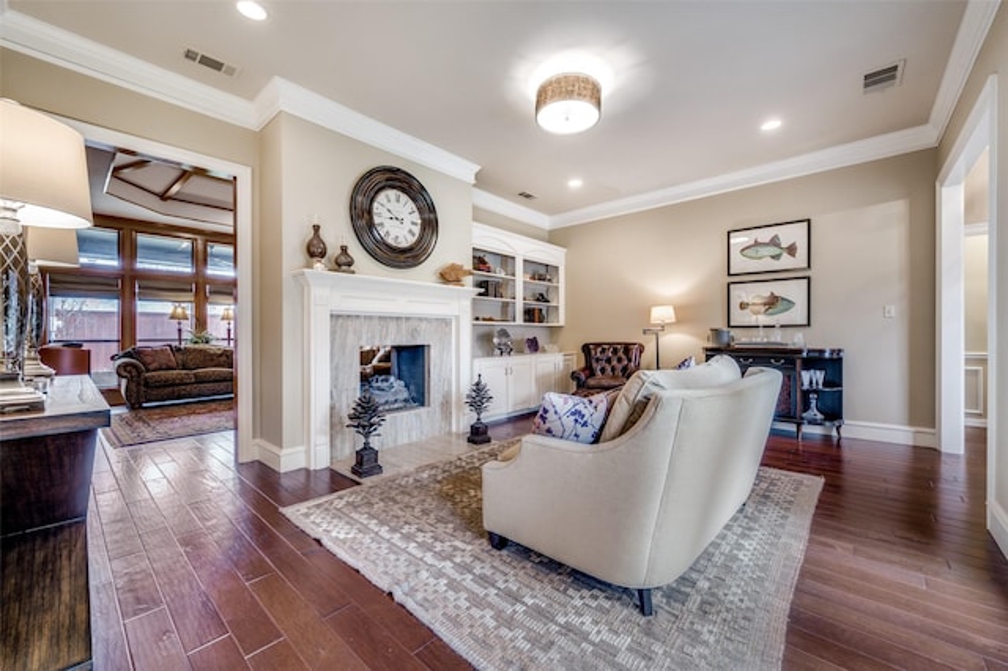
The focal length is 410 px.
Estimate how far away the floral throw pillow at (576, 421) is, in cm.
179.8
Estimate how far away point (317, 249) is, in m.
3.240
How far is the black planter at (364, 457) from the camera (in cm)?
314.1
